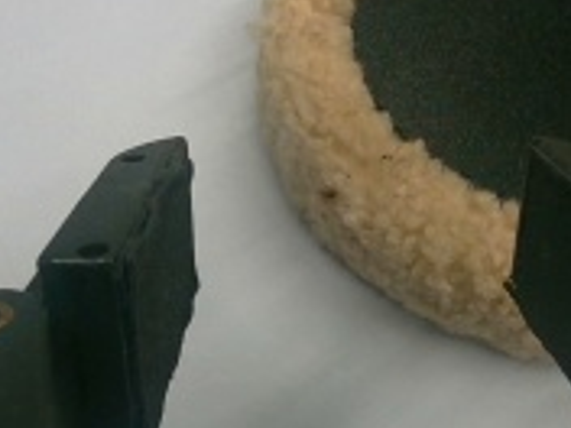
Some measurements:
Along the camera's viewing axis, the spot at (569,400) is 15 centimeters out.
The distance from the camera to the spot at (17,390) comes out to 6 centimeters.
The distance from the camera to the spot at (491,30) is 16 centimeters.
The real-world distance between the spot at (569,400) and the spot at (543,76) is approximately 7 centimeters.
